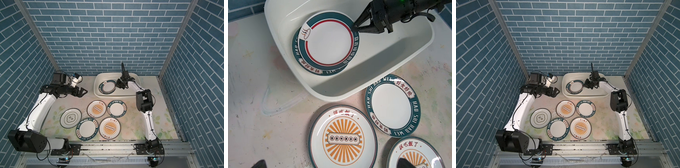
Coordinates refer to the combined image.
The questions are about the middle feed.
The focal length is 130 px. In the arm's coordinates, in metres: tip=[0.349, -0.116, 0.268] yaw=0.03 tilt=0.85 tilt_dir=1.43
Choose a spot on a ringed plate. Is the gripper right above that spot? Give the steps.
Ringed plate: pixel (328, 40)
Spot straight below the gripper: (312, 145)
Gap right in the picture ≈ 0.031 m
Gap up in the picture ≈ 0.274 m
Picture right, in the arm's axes = (cos(yaw), sin(yaw)) = (cos(0.03), sin(0.03)) = (1.000, 0.030)
Picture up, in the arm's axes = (-sin(yaw), cos(yaw)) = (-0.030, 1.000)
Move = gap right × picture right + gap up × picture up = 0.031 × (1.000, 0.030) + 0.274 × (-0.030, 1.000) = (0.023, 0.275) m
New position = tip + move = (0.349, -0.116) + (0.023, 0.275) = (0.372, 0.159) m
Distance to move = √(0.023² + 0.275²) = 0.276 m
Lined up (within 0.02 m)? 0.276 ≥ 0.02, so no
